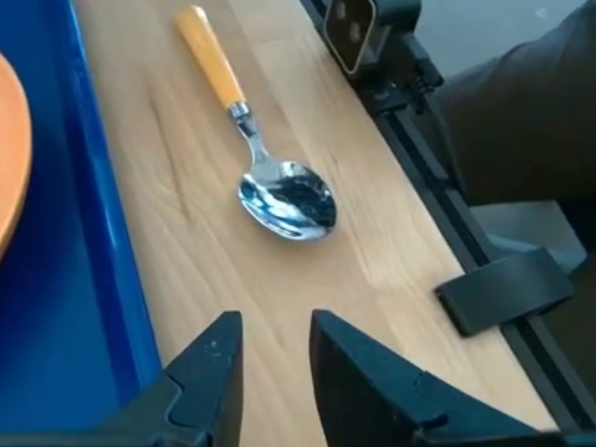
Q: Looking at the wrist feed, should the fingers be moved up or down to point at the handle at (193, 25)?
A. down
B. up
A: B.
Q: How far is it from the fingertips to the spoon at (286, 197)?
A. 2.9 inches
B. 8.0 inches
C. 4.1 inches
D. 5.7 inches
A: D.
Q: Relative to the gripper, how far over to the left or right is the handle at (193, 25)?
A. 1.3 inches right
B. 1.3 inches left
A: B.
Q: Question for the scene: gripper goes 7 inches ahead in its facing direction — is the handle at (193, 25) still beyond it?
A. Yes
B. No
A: A.
